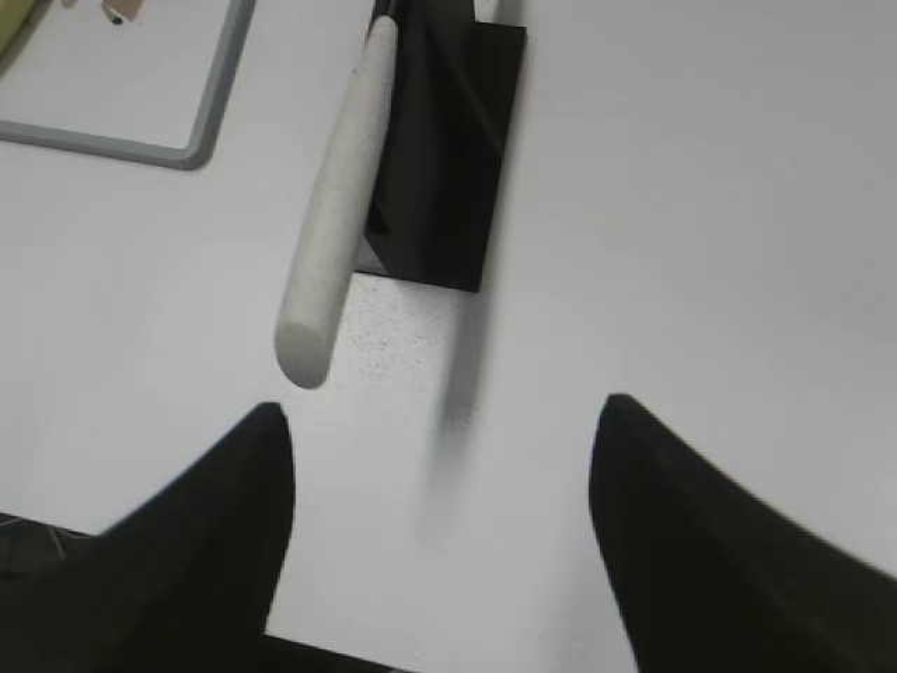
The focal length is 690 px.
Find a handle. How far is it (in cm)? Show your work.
Pixel: (323, 269)
Edges: (312, 193), (368, 207)
Size in the image = √((368 − 312)² + (207 − 193)²) = 58 px
Physical size ≈ 1.9 cm
Depth = focal length × physical size ÷ size in the image = 690 × 1.9 ÷ 58 = 22.6 cm
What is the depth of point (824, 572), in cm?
7.0
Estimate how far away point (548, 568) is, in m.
0.329
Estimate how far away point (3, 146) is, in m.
0.404
